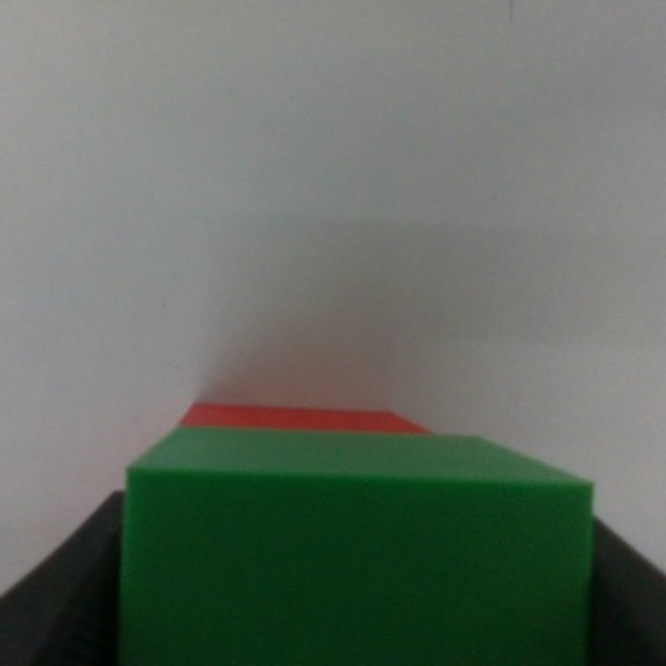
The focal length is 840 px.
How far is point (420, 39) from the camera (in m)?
0.203
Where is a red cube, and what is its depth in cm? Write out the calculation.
Position in the image: (306, 417)
Edges: (186, 414), (411, 421)
Size in the image = sqrt((411 - 186)**2 + (421 - 414)**2) = 225 px
Real size ~ 5.4 cm
Distance from the camera = focal length * real size / size in the image = 840 * 5.4 / 225 = 20.2 cm
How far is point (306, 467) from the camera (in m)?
0.105
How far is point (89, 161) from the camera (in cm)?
19.8
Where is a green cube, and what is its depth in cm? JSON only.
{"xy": [356, 544], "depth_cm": 9.6}
